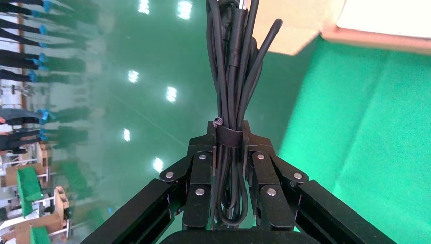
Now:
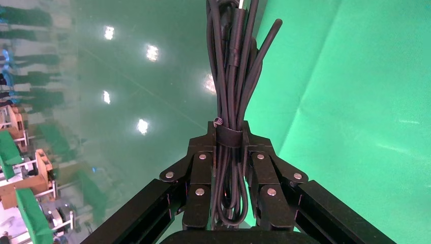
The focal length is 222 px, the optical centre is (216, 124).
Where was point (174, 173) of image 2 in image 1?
on the gripper
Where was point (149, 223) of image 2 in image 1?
on the gripper
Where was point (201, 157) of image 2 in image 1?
on the gripper
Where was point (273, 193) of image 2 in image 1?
on the gripper
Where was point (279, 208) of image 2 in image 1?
on the gripper
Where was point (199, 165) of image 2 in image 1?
on the gripper
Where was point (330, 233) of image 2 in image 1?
on the gripper
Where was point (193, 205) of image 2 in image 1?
on the gripper
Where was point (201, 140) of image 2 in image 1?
on the gripper
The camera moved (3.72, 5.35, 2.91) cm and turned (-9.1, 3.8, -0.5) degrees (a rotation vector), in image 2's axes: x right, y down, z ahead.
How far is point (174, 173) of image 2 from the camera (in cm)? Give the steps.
In image 1: it moves with the camera, so can't triangulate
Depth ≈ 11.0 cm
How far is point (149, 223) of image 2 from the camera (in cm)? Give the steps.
In image 1: it moves with the camera, so can't triangulate
Depth ≈ 8.9 cm
